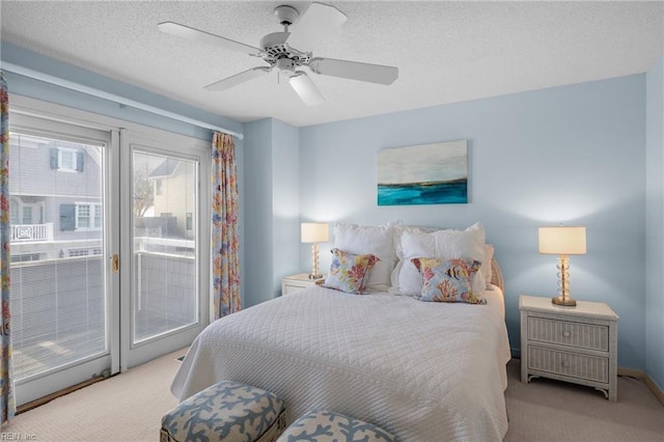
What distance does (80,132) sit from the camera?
2.65m

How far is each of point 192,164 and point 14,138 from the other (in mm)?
1468

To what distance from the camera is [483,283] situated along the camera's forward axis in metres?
2.75

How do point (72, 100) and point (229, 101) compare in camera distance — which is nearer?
point (72, 100)

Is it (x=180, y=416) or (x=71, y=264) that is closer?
(x=180, y=416)

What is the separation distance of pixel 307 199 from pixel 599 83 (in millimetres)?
3083

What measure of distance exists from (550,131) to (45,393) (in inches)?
182

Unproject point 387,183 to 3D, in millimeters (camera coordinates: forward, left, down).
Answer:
(3734, -617, -421)

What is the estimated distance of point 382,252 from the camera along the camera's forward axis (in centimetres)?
311

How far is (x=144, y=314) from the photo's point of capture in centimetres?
316

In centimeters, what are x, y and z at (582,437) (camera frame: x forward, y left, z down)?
(200, -149, 129)

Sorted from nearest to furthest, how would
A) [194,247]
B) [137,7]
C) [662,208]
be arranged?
[137,7], [662,208], [194,247]

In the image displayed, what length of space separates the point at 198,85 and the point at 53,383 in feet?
8.57

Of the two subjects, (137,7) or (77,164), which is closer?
(137,7)

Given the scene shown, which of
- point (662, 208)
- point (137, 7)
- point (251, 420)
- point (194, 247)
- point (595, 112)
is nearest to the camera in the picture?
point (251, 420)

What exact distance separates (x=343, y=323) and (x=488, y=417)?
2.98 feet

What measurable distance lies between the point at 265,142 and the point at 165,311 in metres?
2.12

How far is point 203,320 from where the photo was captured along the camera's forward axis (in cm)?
372

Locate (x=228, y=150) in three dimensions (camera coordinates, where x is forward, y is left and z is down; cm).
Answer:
(375, 115, -78)

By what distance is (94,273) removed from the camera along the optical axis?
281cm

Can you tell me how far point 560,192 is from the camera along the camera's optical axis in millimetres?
2984

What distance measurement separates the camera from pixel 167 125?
3254 millimetres

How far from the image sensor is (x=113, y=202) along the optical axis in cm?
285
